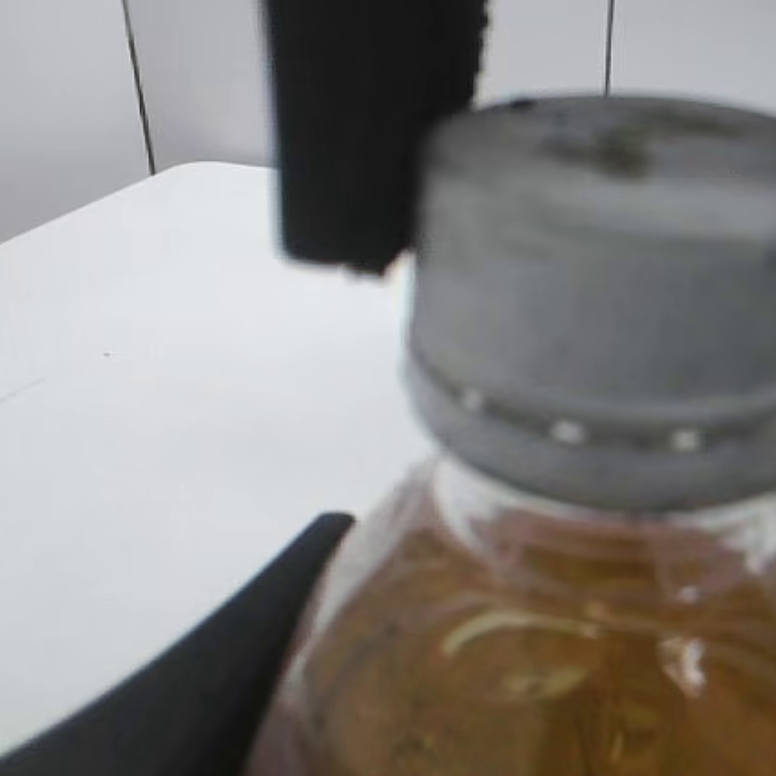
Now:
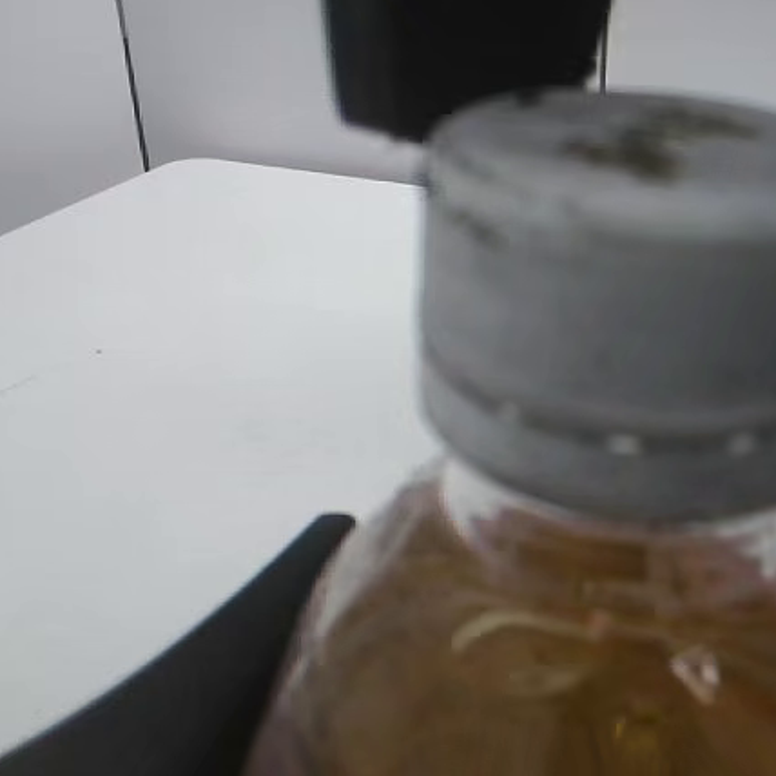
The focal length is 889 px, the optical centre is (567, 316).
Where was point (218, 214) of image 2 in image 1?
[222, 216]
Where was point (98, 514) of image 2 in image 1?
[102, 518]
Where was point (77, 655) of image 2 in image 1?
[80, 661]
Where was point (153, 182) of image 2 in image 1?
[156, 186]
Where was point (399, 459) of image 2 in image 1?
[403, 462]
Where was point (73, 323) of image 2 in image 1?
[77, 327]
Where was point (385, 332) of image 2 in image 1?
[388, 334]
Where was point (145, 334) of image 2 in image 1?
[149, 337]
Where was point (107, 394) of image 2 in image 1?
[111, 398]
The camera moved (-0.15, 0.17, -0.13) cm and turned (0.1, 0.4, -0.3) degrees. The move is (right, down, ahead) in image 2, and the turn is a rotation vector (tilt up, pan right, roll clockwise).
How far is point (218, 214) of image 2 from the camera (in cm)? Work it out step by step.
Same point in image 1: (222, 216)
Lens distortion: small
Corrected for the turn = (222, 216) rotated by (-0.1, -0.4, 0.3) degrees = (215, 215)
Disparity in x = 215 − 218 = -3 px, too small to triangulate
Depth by eye ≈ 60.6 cm
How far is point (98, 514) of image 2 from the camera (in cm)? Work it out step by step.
Same point in image 1: (102, 518)
Lens distortion: small
Corrected for the turn = (102, 518) rotated by (-0.1, -0.4, 0.3) degrees = (93, 518)
Disparity in x = 93 − 98 = -5 px, too small to triangulate
Depth by eye ≈ 33.4 cm
